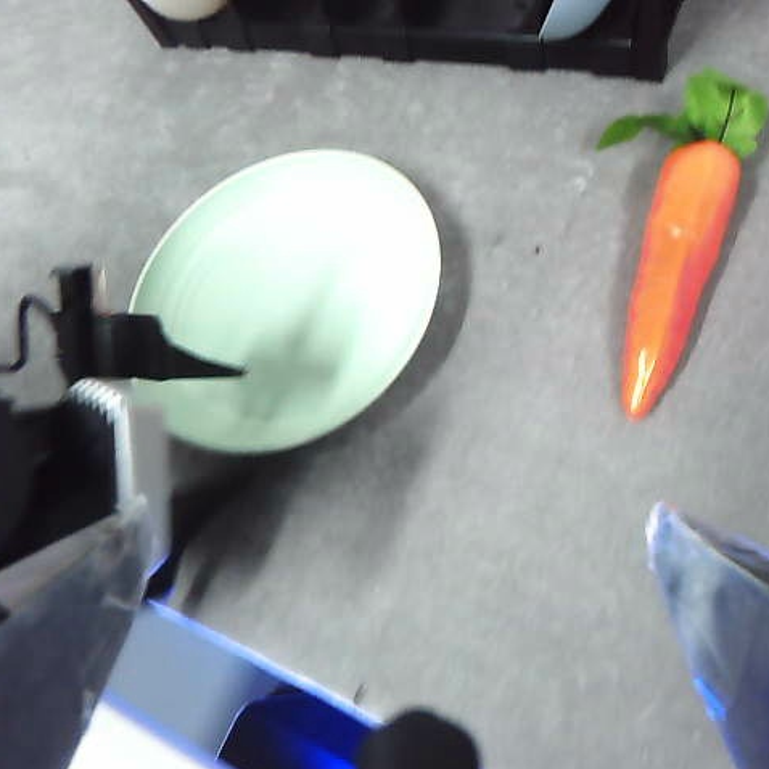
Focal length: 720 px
Which sideways direction, right or left, would not bring the gripper nearer to the carrot as the camera sees it? left
If only the left half of the picture were blacked out, would the carrot be mostly blacked out too? no
